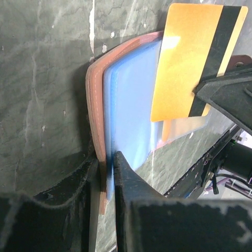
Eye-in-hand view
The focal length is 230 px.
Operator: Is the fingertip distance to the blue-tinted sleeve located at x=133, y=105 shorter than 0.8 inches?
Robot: No
